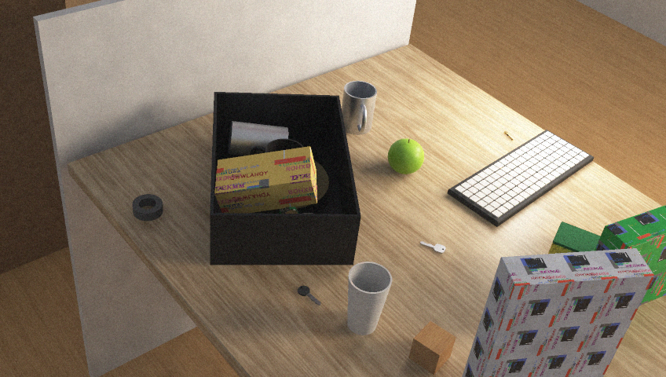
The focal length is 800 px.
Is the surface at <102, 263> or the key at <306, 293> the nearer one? Pretty sure it's the key at <306, 293>.
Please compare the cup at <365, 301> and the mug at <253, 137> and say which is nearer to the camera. The cup is nearer.
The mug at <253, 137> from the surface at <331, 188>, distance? That's roughly 0.19m.
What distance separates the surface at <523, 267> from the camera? Close to 1.07m.
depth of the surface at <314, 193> The surface at <314, 193> sits about 1.42m away.
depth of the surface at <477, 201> Its depth is about 1.62m.
